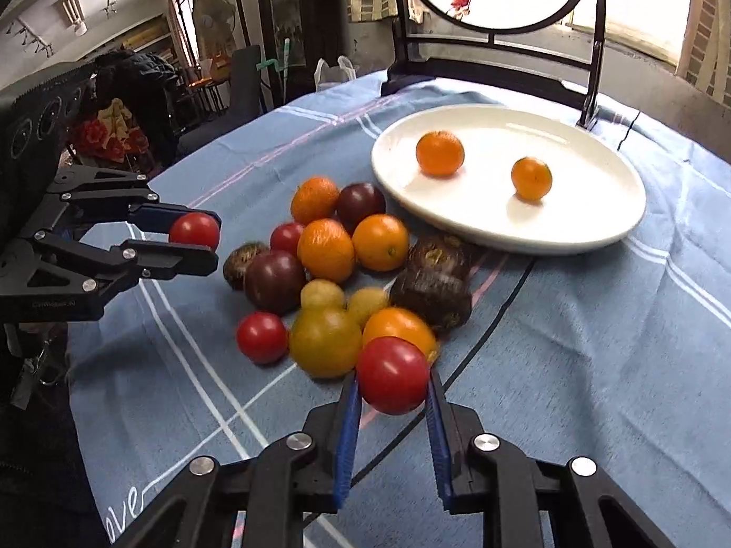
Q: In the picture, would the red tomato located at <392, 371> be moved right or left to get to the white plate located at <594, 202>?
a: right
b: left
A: a
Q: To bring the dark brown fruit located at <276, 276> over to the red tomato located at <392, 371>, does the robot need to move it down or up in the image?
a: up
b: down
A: b
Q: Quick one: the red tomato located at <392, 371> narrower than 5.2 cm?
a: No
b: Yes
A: b
